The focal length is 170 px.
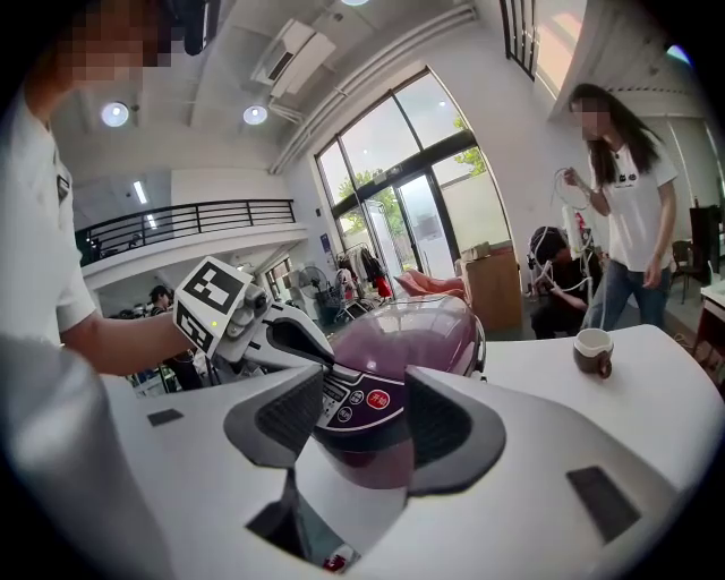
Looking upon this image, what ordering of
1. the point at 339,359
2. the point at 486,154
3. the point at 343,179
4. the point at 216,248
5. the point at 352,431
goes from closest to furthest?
the point at 352,431, the point at 339,359, the point at 486,154, the point at 216,248, the point at 343,179

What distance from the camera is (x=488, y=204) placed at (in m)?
2.21

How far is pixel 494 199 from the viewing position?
2135 mm

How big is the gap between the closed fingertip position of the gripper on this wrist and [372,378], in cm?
8.9

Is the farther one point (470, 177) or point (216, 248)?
point (216, 248)

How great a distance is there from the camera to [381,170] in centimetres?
313.5

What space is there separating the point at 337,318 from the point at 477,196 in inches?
138.51

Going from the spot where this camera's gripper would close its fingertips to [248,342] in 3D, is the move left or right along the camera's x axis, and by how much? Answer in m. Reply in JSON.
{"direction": "left", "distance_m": 0.125}

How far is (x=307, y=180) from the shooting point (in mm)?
4031

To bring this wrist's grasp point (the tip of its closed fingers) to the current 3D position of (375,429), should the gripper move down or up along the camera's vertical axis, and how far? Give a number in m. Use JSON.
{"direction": "down", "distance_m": 0.079}

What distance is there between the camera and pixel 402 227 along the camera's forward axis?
10.975 ft

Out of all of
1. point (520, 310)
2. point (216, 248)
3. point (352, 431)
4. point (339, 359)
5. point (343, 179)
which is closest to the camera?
point (352, 431)

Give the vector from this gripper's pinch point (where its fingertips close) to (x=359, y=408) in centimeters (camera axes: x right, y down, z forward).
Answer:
(0.3, 7.1, 4.3)

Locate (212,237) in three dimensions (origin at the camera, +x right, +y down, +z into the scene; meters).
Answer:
(-3.181, -0.990, 2.862)

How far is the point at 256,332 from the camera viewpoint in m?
0.18

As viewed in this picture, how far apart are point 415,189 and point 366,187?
41.86 inches

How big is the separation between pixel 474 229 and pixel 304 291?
162.89 inches

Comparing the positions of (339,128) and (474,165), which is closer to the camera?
(474,165)

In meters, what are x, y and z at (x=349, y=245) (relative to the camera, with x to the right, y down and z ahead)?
(-0.349, -0.971, 4.193)

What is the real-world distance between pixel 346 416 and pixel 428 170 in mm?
3443

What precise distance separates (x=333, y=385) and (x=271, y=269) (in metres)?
6.66

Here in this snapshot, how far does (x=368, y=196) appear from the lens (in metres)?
3.42

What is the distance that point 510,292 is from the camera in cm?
145.3

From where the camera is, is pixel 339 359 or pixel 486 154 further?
pixel 486 154

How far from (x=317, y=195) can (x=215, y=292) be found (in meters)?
4.55

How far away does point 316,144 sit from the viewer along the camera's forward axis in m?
3.58

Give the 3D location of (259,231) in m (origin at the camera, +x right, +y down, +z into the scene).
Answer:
(-2.474, -1.259, 3.653)
